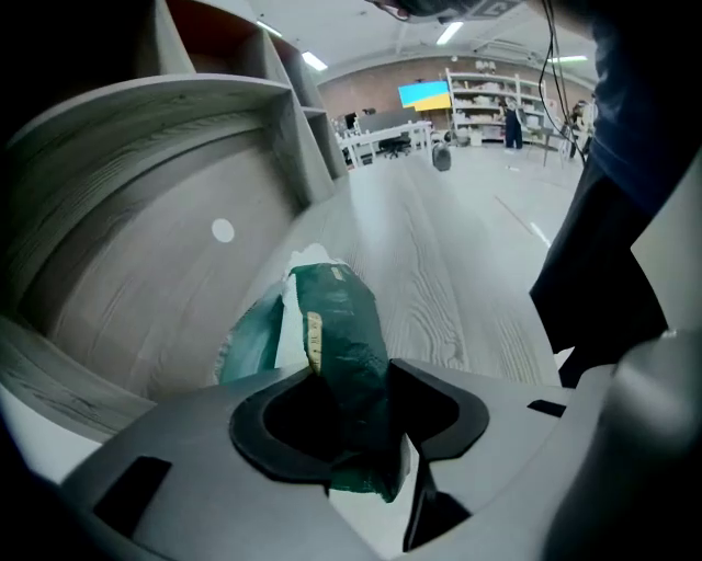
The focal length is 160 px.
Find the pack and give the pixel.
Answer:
(342, 319)

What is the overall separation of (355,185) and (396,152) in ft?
10.167

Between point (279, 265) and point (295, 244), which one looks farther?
point (295, 244)

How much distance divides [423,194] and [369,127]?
2.359 m

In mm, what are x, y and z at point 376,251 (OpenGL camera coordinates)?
(36, 45, -261)

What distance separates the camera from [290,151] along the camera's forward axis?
0.394 metres

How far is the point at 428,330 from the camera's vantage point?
0.155 meters

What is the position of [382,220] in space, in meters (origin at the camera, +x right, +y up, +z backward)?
(0.056, 0.117, -0.317)

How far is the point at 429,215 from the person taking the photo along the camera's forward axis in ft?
0.934

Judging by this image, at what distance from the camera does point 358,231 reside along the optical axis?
0.317 meters

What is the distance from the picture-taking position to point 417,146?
10.238 ft

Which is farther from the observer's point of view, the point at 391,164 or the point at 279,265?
the point at 391,164

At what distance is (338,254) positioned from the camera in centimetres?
28.7

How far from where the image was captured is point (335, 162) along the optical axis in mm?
623

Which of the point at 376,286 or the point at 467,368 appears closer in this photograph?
the point at 467,368

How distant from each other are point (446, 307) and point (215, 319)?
0.356 meters

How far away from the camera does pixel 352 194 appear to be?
1.540 ft

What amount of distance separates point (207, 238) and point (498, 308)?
441 mm
